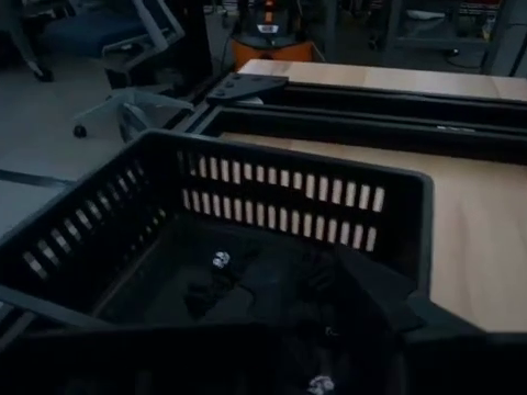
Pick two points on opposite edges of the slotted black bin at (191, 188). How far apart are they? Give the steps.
True span ≈ 16.8 cm
Edge pixels: (6, 235), (431, 209)
Apparent span = √((431 - 6)² + (235 - 209)²) = 426 px
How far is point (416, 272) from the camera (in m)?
0.128
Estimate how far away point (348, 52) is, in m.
2.762
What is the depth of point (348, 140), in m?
0.282
